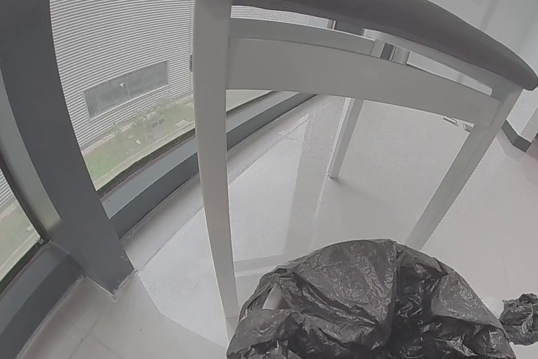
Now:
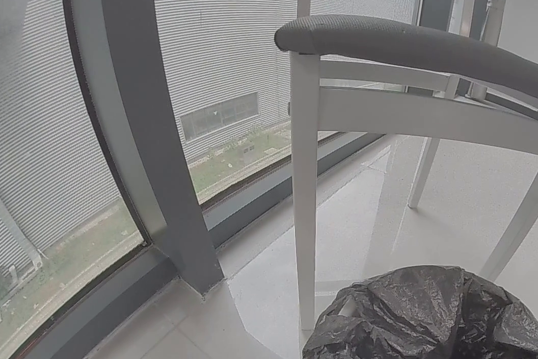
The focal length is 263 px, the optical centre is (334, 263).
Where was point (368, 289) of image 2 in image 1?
[294, 274]
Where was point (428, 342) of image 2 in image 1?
[366, 324]
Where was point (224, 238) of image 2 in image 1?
[129, 225]
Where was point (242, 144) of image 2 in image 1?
[146, 115]
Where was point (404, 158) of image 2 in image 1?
[323, 126]
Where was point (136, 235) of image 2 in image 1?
[34, 232]
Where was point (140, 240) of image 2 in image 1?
[37, 238]
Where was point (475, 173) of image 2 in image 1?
[395, 142]
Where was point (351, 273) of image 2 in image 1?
[271, 250]
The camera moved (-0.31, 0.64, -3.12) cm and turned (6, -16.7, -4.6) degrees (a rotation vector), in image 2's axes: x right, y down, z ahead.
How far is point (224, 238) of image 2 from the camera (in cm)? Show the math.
In image 1: (129, 225)
Lens distortion: too large to triangulate
Estimated depth ~ 60.1 cm
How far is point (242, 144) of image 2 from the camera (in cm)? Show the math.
In image 1: (146, 115)
Lens distortion: too large to triangulate
Estimated depth ~ 62.6 cm
